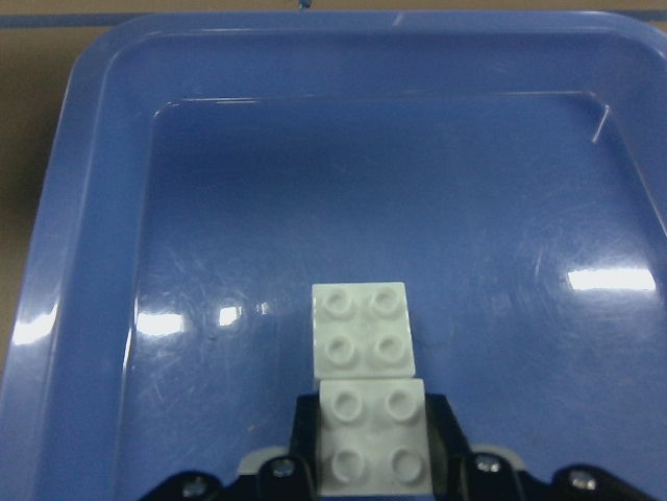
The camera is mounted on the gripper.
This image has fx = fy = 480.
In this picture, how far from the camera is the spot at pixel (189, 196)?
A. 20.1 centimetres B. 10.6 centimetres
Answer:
A. 20.1 centimetres
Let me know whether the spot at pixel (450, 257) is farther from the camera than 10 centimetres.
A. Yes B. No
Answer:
A. Yes
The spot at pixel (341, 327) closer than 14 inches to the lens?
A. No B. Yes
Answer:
B. Yes
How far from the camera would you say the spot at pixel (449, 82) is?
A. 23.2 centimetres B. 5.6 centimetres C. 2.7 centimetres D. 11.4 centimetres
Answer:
A. 23.2 centimetres
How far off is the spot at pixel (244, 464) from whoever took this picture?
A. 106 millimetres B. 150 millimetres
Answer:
B. 150 millimetres
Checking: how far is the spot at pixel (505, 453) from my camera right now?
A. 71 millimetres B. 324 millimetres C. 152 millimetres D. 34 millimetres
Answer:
C. 152 millimetres
